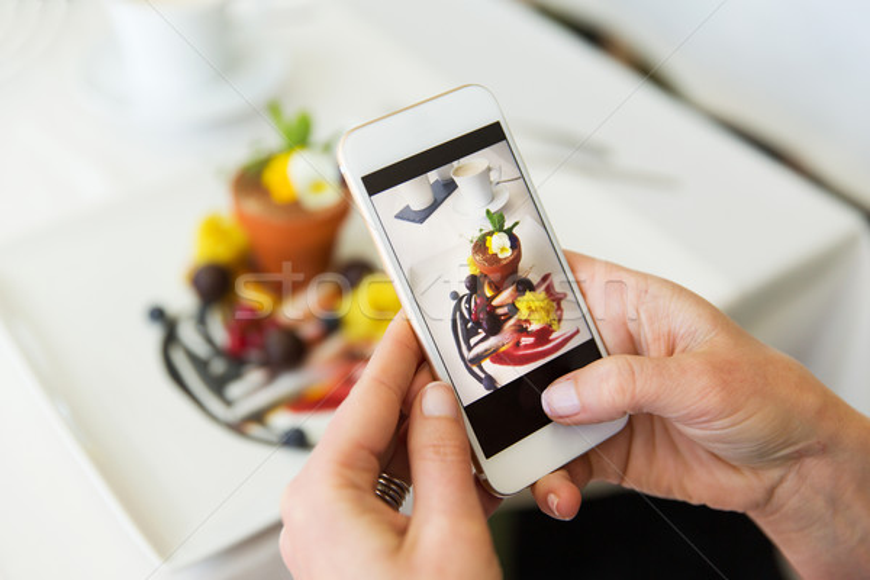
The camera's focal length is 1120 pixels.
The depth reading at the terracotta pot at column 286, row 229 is 55 centimeters.
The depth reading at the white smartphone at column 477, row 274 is 45 centimeters.
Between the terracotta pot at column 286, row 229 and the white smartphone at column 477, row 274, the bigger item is the white smartphone.
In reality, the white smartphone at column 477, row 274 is 7 centimeters wide.
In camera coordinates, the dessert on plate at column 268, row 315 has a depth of 57 centimeters.
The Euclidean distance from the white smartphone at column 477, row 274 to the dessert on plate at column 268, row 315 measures 16 centimeters.
